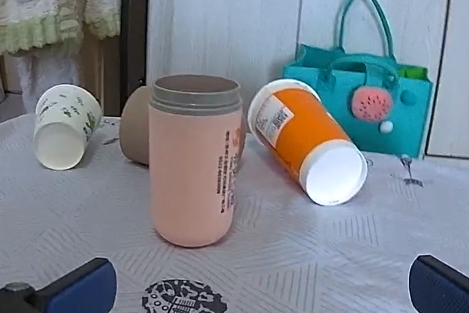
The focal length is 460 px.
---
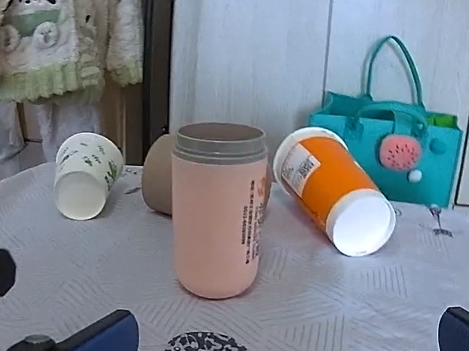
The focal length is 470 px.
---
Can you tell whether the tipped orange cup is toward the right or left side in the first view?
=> right
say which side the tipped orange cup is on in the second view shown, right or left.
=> right
